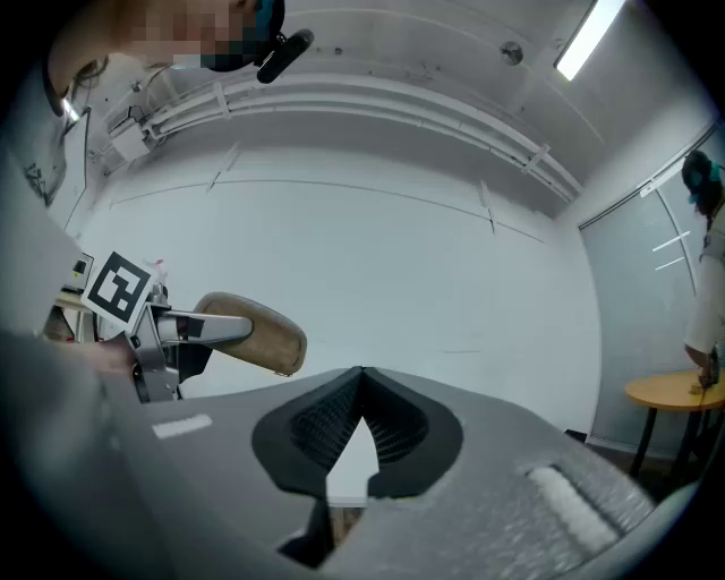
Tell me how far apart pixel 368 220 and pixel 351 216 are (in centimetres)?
11.2

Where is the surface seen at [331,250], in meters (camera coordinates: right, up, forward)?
(-0.185, 0.219, 0.991)

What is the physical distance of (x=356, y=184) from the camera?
113.3cm

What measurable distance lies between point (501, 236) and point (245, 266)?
1.90 m

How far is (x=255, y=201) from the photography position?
1.04 m

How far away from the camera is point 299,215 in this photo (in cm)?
103.3

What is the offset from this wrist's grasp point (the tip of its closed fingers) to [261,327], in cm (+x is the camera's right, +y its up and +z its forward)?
(-12.5, 0.1, 9.5)

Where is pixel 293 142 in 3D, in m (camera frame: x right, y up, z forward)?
(-0.636, 1.352, 1.243)

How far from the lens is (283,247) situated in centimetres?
97.1

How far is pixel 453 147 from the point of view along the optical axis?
4.720 feet

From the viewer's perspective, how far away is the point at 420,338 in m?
0.91

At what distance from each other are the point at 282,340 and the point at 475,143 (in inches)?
71.51

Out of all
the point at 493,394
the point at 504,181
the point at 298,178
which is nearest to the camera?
the point at 493,394

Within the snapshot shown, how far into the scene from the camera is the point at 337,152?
123.2 cm

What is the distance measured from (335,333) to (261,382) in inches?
19.30

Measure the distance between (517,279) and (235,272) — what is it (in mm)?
1997

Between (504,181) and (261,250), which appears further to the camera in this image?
(504,181)

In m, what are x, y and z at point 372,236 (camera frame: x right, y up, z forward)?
(0.059, 0.322, 1.039)

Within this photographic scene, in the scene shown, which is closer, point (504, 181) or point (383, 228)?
point (383, 228)

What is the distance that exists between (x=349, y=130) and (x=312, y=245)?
53.64 inches

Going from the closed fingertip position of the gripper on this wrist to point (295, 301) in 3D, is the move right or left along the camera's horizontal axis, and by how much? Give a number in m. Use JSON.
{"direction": "left", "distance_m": 0.362}

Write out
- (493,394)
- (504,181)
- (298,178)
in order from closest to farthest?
1. (493,394)
2. (298,178)
3. (504,181)

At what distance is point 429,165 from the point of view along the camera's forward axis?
1.30 metres

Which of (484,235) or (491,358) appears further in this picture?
(484,235)

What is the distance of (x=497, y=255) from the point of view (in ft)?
3.63

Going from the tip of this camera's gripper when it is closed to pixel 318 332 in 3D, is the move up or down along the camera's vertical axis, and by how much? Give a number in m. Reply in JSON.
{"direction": "down", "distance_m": 0.182}

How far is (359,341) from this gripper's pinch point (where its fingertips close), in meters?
0.81
